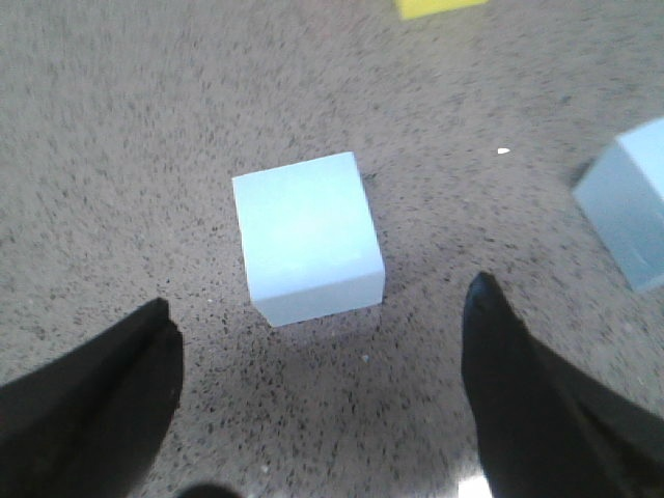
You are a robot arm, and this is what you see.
The distance between the lens and the point at x=219, y=148 is 30.9 cm.
The actual distance between the point at x=587, y=224 and the point at x=331, y=140 is close to 15.1 cm.
From the lens, the point at x=331, y=140 is about 30.7 cm away.
The range from the camera to the point at x=596, y=80 is 31.5 cm.
Seen from the camera, the point at x=85, y=312 lies at a depth of 27.3 cm.
